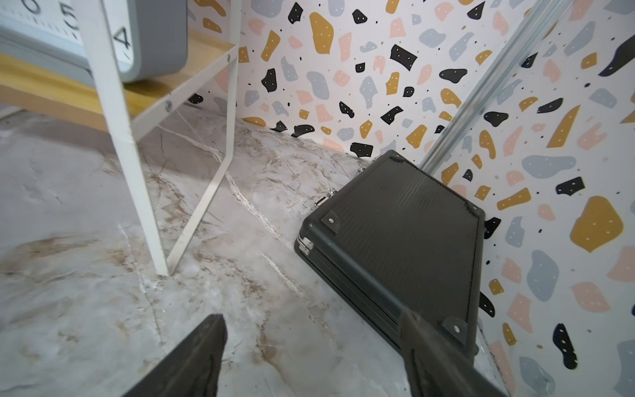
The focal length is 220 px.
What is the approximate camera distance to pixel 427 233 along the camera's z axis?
11.79 inches

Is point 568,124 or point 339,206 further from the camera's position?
point 568,124

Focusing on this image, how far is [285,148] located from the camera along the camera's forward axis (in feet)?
1.466

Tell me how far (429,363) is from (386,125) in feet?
1.623

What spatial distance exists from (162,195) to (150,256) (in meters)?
0.083

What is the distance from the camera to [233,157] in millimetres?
381

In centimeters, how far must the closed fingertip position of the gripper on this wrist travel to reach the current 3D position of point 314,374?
15.1

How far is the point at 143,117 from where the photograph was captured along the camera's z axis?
0.423ft

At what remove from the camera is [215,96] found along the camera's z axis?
479 mm

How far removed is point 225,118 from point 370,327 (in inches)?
16.91

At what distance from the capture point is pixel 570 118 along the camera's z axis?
305 mm

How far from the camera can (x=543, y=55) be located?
0.354 meters

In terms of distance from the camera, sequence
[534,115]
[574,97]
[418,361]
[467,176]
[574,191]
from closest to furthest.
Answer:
1. [418,361]
2. [574,191]
3. [574,97]
4. [534,115]
5. [467,176]

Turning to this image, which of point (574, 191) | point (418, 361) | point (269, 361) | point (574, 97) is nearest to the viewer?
point (418, 361)

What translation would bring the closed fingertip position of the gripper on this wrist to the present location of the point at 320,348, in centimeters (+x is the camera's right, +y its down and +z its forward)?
(0.7, 9.1, 12.8)

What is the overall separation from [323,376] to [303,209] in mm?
199

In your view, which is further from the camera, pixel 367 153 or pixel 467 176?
pixel 367 153

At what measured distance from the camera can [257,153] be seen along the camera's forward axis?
409mm

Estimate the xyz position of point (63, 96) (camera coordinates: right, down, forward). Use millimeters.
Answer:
(-136, -51, 120)

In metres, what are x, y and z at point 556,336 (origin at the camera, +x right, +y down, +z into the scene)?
(0.296, 0.158, 0.269)

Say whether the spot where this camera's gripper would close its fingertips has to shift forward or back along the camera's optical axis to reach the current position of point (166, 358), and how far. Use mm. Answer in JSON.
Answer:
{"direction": "back", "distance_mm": 25}

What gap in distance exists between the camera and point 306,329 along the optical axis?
0.231 m

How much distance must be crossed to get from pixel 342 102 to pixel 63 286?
1.576 ft

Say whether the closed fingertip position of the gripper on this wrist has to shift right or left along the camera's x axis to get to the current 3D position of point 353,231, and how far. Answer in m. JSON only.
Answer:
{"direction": "right", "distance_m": 0.046}

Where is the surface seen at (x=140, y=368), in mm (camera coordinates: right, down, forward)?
(-136, 126, 175)

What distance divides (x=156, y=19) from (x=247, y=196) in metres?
0.227

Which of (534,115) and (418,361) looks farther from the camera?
(534,115)
